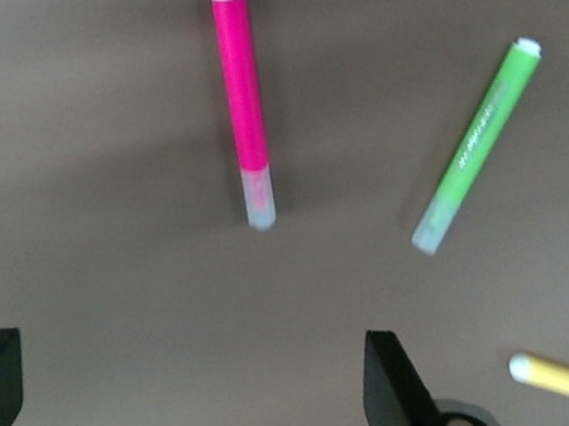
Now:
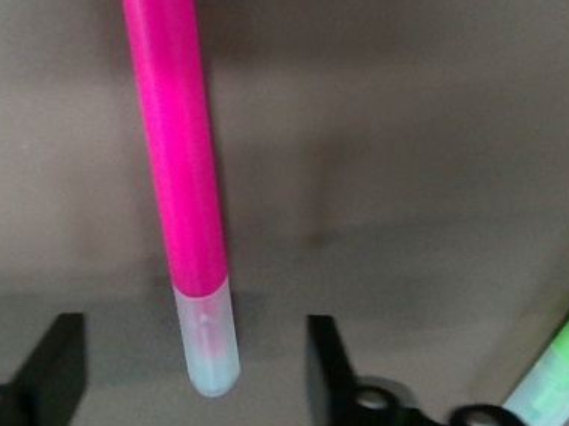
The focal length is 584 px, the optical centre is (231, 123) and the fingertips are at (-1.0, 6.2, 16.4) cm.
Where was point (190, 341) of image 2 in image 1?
[249, 197]
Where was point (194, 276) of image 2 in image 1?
[252, 159]
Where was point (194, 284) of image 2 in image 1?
[252, 163]
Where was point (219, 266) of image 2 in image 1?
[264, 153]
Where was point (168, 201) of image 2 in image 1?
[239, 119]
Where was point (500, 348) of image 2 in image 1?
[412, 192]
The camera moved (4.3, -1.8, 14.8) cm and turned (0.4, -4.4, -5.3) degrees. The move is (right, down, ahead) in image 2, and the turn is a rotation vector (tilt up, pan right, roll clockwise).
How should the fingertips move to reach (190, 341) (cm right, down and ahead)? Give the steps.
In image 1: (249, 197)
Lens distortion: small
With the camera's turn undone = (249, 197) rotated by (-0.4, 4.4, 5.3) degrees = (287, 205)
Disparity in y = 205 - 341 = -136 px
Pixels from centre = 205 - 123 = 82 px
Depth = (focal length * move down - pixels from centre * move ahead) / disparity = (584 * (-1.8) - 82 * 14.8) / (-136) = (-1051.2 - 1213.6) / (-136) = -2264.8 / (-136) = 16.7 cm
Right of the camera = (x - centre x) * depth / focal length = (190 - 231) * 16.7 / 584 = -1.2 cm
Down from the camera = (y - centre y) * depth / focal length = (341 - 123) * 16.7 / 584 = 6.2 cm
Offset = (right, down, depth) - fingertips = (-1.2, 6.2, 16.7) - (-1.0, 6.2, 16.4) = (-0.2, 0.0, 0.3) cm
Between the fingers? yes
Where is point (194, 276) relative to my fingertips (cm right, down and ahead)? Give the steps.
In image 1: (252, 159)
Lens distortion: small
With the camera's turn undone = (252, 159) rotated by (-0.4, 4.4, 5.3) degrees = (293, 167)
Disparity in y = 167 - 276 = -109 px
Pixels from centre = 167 - 123 = 44 px
Depth = (focal length * move down - pixels from centre * move ahead) / disparity = (584 * (-1.8) - 44 * 14.8) / (-109) = (-1051.2 - 651.2) / (-109) = -1702.4 / (-109) = 15.6 cm
Right of the camera = (x - centre x) * depth / focal length = (194 - 231) * 15.6 / 584 = -1.0 cm
Down from the camera = (y - centre y) * depth / focal length = (276 - 123) * 15.6 / 584 = 4.1 cm
Offset = (right, down, depth) - fingertips = (-1.0, 4.1, 15.6) - (-1.0, 6.2, 16.4) = (0.0, -2.1, -0.8) cm
Between the fingers? no
